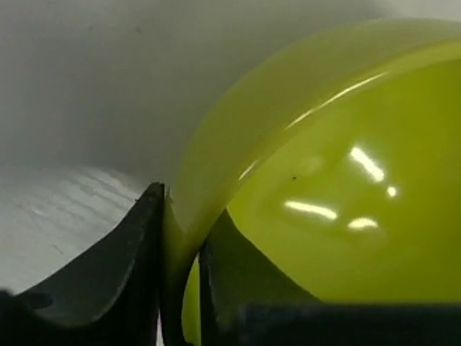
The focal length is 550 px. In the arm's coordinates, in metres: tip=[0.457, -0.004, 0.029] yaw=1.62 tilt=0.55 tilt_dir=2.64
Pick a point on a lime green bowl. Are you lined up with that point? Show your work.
Lime green bowl: at (405, 162)
Spot straight below the gripper: (162, 195)
Offset right in the image ≈ 0.065 m
Offset up in the image ≈ 0.013 m
Image right, in the arm's axes = (cos(yaw), sin(yaw)) = (cos(1.62), sin(1.62)) = (-0.049, 0.999)
Image up, in the arm's axes = (-sin(yaw), cos(yaw)) = (-0.999, -0.049)
Move = offset right * image right + offset up * image up = 0.065 * (-0.049, 0.999) + 0.013 * (-0.999, -0.049) = (-0.016, 0.064) m
Goal = tip + move = (0.457, -0.004) + (-0.016, 0.064) = (0.441, 0.060) m
Distance to move = sqrt((-0.016)^2 + 0.064^2) = 0.066 m
Lined up (within 0.02 m)? 0.066 >= 0.02, so no
